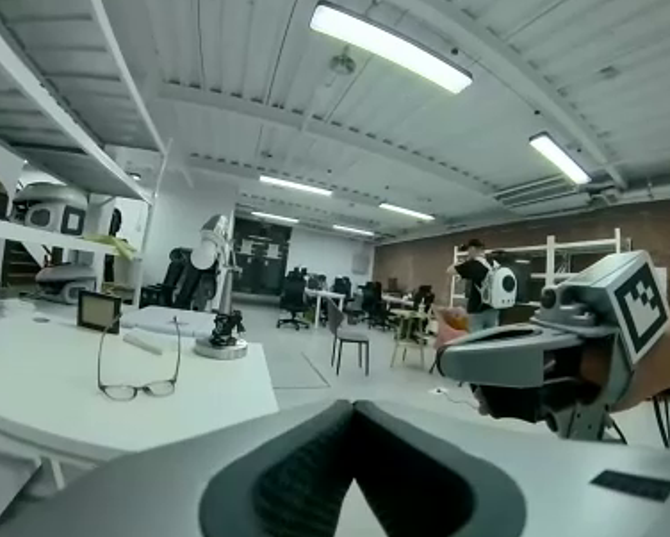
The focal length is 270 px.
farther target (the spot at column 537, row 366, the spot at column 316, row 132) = spot at column 316, row 132
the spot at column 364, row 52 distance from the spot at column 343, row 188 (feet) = 10
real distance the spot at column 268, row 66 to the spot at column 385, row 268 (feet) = 13
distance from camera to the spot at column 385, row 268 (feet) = 17
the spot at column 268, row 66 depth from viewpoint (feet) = 7
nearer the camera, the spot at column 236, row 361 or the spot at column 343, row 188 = spot at column 236, row 361
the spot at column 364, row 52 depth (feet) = 6
